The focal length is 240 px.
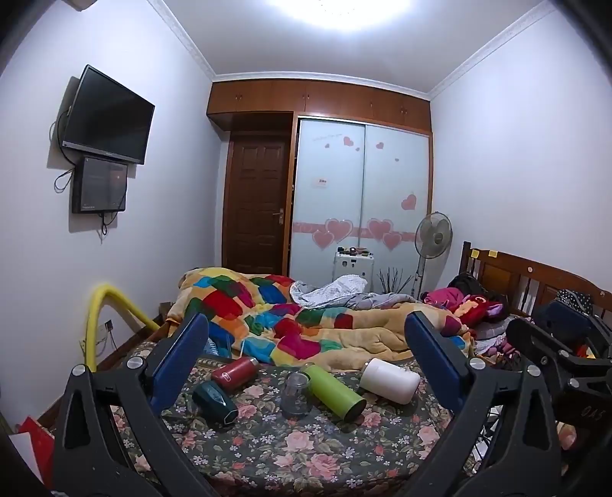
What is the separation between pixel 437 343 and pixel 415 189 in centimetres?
259.4

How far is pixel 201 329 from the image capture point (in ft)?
0.33

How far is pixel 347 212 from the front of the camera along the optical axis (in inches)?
93.76

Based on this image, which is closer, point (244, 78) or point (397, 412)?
point (397, 412)

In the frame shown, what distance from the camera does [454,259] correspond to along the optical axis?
1850 millimetres

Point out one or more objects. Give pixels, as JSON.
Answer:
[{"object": "floral bedspread", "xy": [290, 455]}]

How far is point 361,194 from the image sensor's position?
2.35m

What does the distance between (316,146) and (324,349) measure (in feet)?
6.71

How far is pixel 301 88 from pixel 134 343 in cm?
283.3

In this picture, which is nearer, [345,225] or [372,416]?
[372,416]

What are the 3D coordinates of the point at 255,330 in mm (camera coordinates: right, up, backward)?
(-218, -361, -945)

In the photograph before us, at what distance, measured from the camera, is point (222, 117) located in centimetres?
231.3

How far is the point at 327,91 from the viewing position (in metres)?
2.15

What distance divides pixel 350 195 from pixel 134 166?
1988mm

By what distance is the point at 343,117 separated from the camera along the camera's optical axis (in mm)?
2194

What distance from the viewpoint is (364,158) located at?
2291 millimetres

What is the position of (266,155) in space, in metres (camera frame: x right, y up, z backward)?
(-0.520, 1.193, -2.884)

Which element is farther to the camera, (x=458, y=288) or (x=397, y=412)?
(x=458, y=288)
